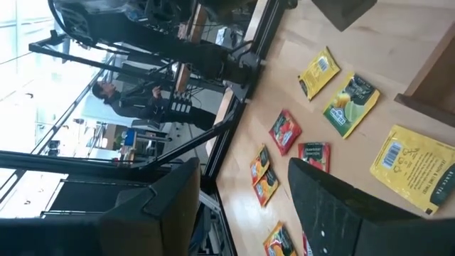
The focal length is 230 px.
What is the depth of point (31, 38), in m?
3.765
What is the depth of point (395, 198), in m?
0.250
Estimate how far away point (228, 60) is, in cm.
58.4
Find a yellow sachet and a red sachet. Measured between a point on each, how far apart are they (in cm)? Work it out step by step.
Yellow sachet: at (413, 167), depth ~ 23.4 cm
Red sachet: at (285, 131), depth ~ 44.8 cm
Offset in the image plane ~ 8.4 cm
Depth offset = 44.8 - 23.4 = 21.4 cm
Distance = sqrt(offset in the image plane**2 + depth offset**2) = sqrt(8.4**2 + 21.4**2) = 23.0 cm
